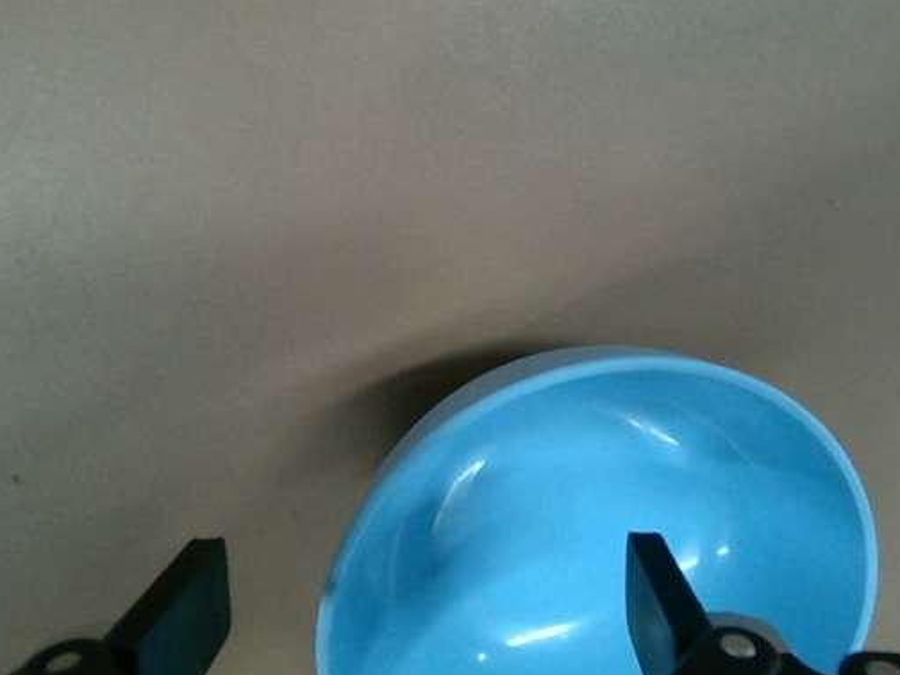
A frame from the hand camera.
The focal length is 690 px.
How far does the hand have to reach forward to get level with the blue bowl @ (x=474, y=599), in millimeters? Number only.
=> 30
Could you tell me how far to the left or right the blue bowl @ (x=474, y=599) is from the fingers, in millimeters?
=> right: 10
